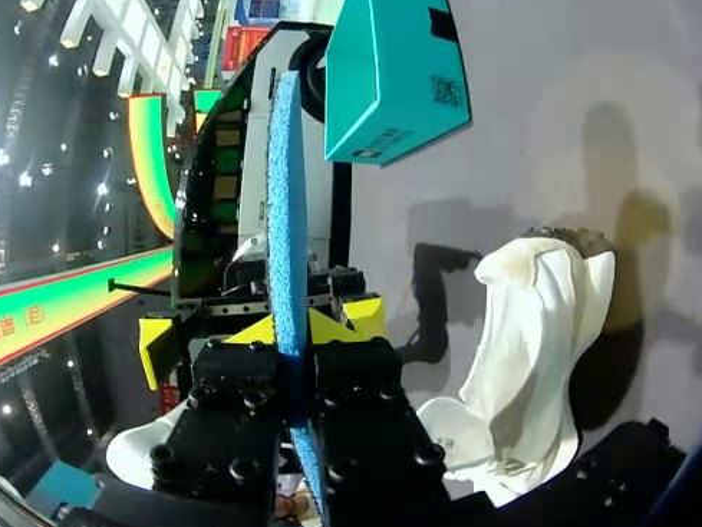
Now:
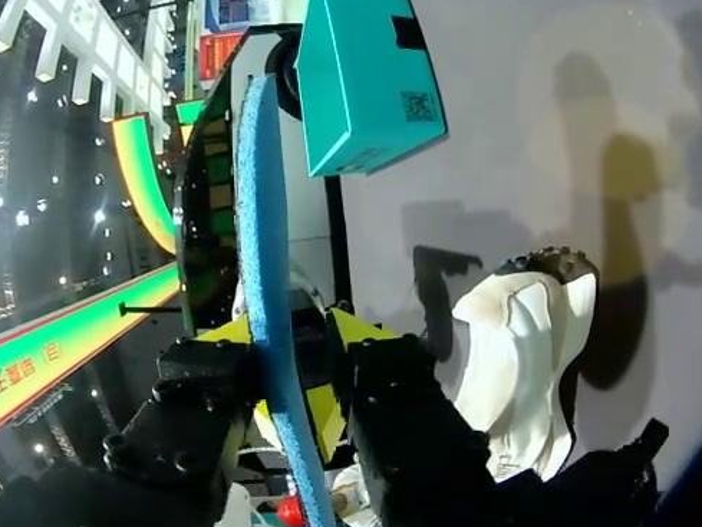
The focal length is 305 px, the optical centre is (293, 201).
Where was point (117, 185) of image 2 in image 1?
[124, 162]
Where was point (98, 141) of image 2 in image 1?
[112, 115]
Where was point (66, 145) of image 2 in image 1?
[80, 115]
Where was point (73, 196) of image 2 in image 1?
[79, 165]
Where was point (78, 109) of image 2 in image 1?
[97, 81]
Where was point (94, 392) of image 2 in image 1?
[70, 363]
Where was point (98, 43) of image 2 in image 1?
[126, 19]
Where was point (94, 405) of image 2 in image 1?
[68, 376]
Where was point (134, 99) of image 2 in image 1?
[153, 79]
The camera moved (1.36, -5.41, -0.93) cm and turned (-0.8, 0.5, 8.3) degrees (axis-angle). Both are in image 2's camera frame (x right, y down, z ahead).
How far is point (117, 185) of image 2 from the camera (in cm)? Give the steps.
In image 1: (124, 162)
Lens distortion: too large to triangulate
Estimated depth ≈ 614.9 cm
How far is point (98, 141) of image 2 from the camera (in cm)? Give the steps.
In image 1: (112, 115)
Lens distortion: too large to triangulate
Estimated depth ≈ 576.4 cm
